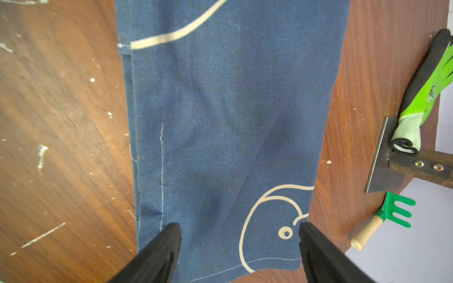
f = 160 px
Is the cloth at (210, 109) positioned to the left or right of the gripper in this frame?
left

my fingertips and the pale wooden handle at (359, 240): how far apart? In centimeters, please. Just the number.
36.5

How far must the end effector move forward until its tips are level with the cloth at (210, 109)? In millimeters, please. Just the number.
61

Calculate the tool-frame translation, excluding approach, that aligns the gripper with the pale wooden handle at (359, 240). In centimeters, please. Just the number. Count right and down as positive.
[25.3, 22.0]

